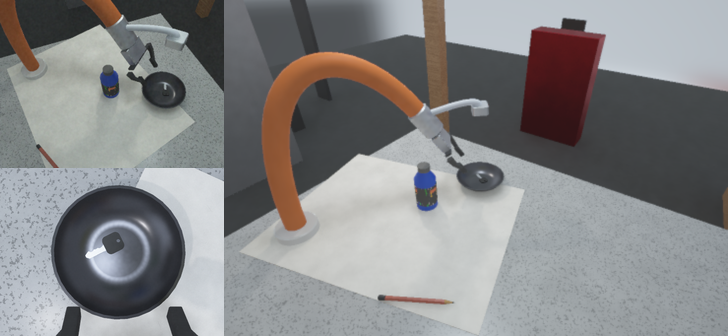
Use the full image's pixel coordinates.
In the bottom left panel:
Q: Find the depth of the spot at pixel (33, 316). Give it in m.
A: 0.214m
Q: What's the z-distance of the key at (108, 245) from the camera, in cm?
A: 20.4cm
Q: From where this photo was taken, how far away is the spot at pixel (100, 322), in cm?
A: 21.0cm
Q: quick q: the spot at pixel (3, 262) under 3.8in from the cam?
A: no
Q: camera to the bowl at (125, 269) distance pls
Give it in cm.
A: 20.6cm
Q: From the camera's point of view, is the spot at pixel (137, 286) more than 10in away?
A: no
